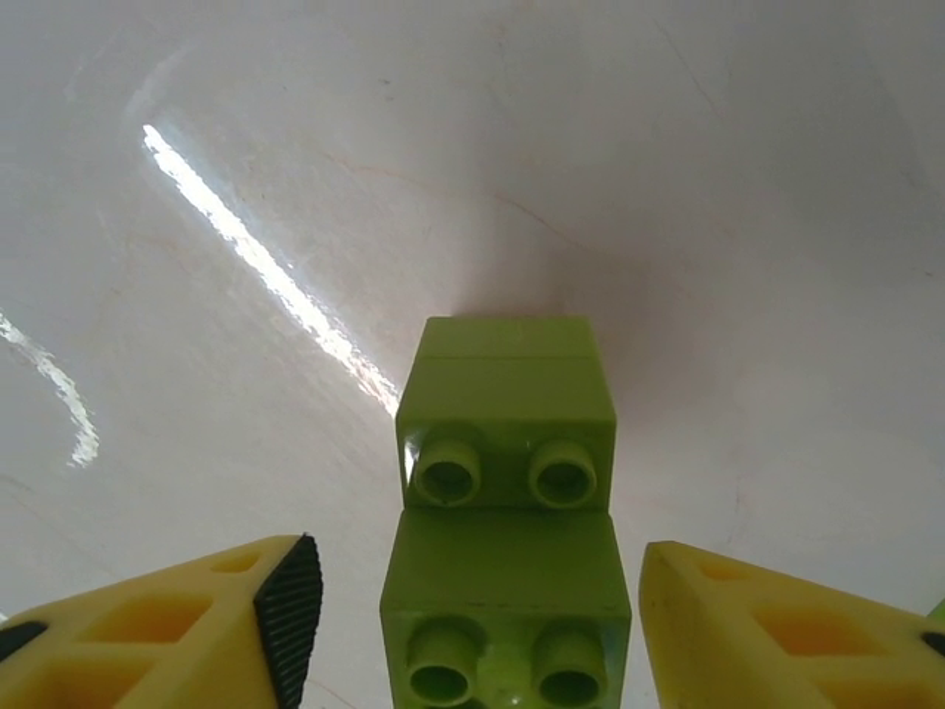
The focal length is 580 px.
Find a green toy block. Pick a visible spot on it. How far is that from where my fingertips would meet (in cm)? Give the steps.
Where the fingertips would meet: pixel (478, 562), depth ≈ 9.4 cm
Green toy block: pixel (505, 502), depth ≈ 9.1 cm
Ahead = object depth − fingertip depth = 9.1 − 9.4 = -0.3 cm
Right of the fingertips ≈ 0.4 cm
Down from the fingertips ≈ -1.0 cm
Total distance = √(ahead² + right² + down²) = √((-0.3)² + 0.4² + (-1.0)²) = 1.1 cm
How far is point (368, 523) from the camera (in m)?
0.19
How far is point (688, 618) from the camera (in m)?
0.07
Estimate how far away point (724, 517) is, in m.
0.18
